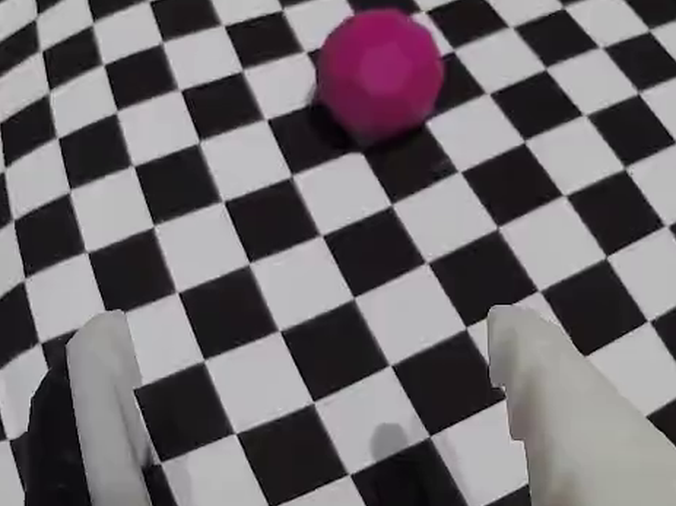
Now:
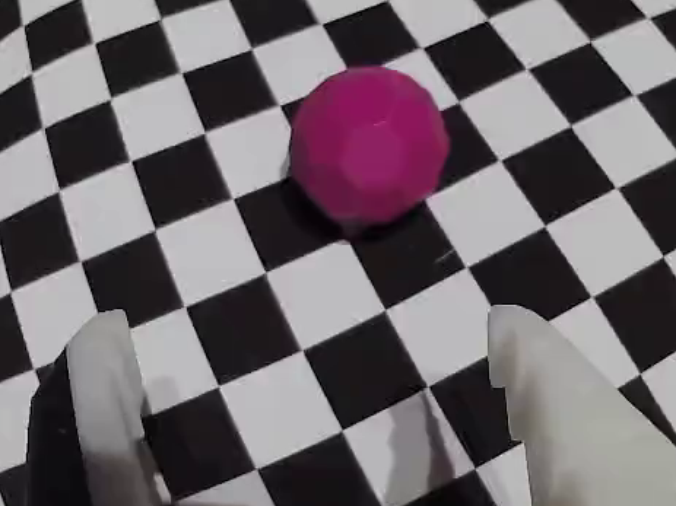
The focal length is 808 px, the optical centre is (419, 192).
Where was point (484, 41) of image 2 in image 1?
[475, 6]
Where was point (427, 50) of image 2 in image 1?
[428, 13]
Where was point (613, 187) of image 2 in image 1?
[581, 114]
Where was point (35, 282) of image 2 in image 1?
[91, 184]
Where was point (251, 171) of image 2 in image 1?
[281, 100]
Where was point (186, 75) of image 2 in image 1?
[227, 27]
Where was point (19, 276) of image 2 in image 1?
[77, 180]
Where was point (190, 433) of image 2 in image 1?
[222, 302]
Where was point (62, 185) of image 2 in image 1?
[119, 107]
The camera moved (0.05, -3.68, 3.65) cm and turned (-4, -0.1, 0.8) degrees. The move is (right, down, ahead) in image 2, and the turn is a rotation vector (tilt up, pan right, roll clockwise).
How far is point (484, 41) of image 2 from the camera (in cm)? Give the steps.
Match in image 1: (475, 6)
Lens distortion: small
Corrected for the turn = (475, 6) rotated by (4, 0.1, -0.8) degrees = (474, -55)
Shift in y = -55 - 41 = -96 px
Pixels from centre = -55 - 192 = -247 px
Depth = (focal length * move down - pixels from centre * move ahead) / shift = (808 * (-3.68) - (-247) * 3.65) / (-96) = (-2973.44 - (-901.55)) / (-96) = -2071.89 / (-96) = 21.6 cm
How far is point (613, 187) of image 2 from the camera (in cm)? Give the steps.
Match in image 1: (581, 114)
Lens distortion: small
Corrected for the turn = (581, 114) rotated by (4, 0.1, -0.8) degrees = (582, 54)
Shift in y = 54 - 187 = -133 px
Pixels from centre = 54 - 192 = -138 px
Depth = (focal length * move down - pixels from centre * move ahead) / shift = (808 * (-3.68) - (-138) * 3.65) / (-133) = (-2973.44 - (-503.7)) / (-133) = -2469.74 / (-133) = 18.6 cm
